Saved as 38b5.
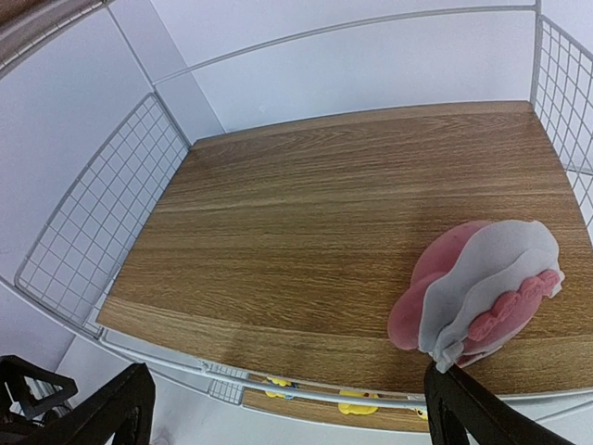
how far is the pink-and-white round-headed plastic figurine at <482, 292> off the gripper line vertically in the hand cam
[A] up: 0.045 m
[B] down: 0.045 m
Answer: A
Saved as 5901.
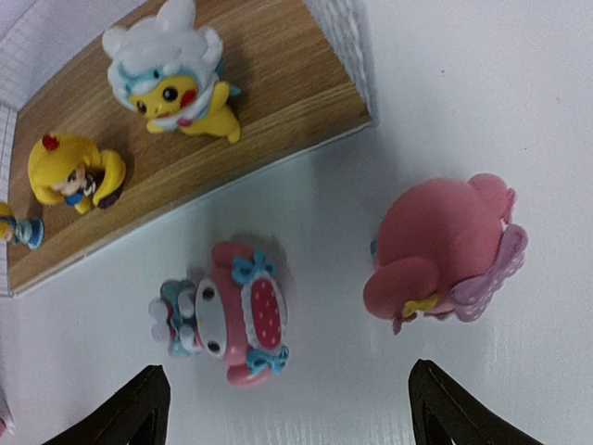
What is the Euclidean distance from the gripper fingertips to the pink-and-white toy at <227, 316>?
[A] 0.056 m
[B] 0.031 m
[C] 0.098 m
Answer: B
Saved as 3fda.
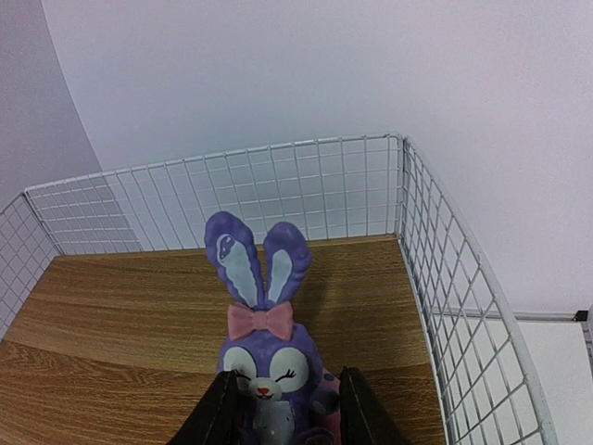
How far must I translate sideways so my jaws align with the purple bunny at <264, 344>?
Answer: left: 0.007 m
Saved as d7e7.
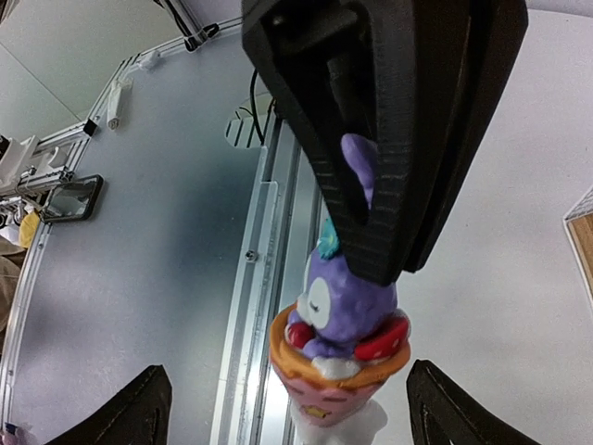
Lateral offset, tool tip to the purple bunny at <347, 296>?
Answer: right: 0.016 m
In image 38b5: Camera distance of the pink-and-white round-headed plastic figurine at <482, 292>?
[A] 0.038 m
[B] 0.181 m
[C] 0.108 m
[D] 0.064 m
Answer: D
